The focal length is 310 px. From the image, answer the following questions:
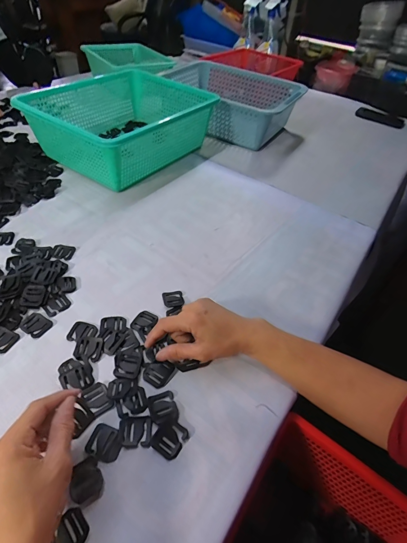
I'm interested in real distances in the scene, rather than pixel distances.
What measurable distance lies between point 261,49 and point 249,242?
1.107 m

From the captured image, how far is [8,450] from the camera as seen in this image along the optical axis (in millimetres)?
236

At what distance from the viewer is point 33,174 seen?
66.2 cm

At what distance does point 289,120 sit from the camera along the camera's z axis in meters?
0.962

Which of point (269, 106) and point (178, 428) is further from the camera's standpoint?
point (269, 106)

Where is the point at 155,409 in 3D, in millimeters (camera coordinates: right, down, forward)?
(-56, 159, 353)

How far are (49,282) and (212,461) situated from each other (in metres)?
0.333

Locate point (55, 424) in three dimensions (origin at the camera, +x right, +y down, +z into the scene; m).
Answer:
(-0.130, 0.135, 0.270)

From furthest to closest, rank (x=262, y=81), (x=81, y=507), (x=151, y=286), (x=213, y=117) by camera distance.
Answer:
(x=262, y=81) → (x=213, y=117) → (x=151, y=286) → (x=81, y=507)

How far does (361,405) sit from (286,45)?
54.71 inches

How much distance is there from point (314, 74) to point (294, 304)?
1171mm

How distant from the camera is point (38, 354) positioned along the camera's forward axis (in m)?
0.394

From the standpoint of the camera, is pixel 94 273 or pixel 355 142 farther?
pixel 355 142

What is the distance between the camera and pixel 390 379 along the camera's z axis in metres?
0.362

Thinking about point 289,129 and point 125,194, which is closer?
point 125,194

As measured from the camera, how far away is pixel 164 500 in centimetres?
29.4

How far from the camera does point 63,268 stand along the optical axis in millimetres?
493

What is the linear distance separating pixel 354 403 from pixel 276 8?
4.713ft

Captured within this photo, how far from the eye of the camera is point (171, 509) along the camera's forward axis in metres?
0.290

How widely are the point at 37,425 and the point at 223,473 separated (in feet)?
0.608

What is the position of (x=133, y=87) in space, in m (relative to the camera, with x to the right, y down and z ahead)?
(-0.200, -0.528, 0.882)

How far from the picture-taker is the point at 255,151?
0.841 m

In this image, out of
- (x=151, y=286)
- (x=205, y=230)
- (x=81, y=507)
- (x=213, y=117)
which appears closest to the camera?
(x=81, y=507)
